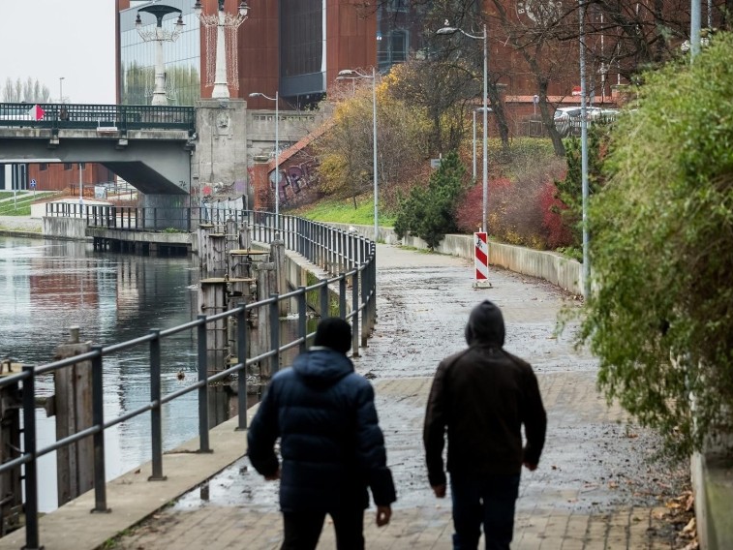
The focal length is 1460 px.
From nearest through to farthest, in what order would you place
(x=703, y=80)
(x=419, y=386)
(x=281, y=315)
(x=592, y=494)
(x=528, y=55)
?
(x=703, y=80) → (x=592, y=494) → (x=419, y=386) → (x=281, y=315) → (x=528, y=55)

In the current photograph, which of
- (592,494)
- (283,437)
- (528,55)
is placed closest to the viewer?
(283,437)

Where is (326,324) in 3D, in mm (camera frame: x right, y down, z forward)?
(-179, 225, 6600)

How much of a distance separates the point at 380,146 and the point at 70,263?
15673mm

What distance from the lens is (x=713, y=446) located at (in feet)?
27.4

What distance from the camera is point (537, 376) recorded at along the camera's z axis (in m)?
17.1

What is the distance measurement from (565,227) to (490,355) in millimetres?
28550

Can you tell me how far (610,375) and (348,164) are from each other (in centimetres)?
6597

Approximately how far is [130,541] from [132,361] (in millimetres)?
21465

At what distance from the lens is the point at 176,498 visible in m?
10.2

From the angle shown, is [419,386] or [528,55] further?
[528,55]

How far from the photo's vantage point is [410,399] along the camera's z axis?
50.0ft

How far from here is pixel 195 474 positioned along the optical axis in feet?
36.2

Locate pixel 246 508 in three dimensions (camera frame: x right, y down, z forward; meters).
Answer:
(-0.81, 1.57, 9.85)

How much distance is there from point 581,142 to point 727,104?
23.7 metres

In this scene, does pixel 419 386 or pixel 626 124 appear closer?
pixel 626 124

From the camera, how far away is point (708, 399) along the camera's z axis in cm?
811

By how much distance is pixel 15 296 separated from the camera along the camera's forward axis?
48395 mm

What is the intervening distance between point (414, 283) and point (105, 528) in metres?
25.0

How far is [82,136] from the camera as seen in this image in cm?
7220

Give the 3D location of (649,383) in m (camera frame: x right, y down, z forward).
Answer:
(1.63, 0.63, 8.41)

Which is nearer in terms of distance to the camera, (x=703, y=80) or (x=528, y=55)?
(x=703, y=80)

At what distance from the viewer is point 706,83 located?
8.04 metres
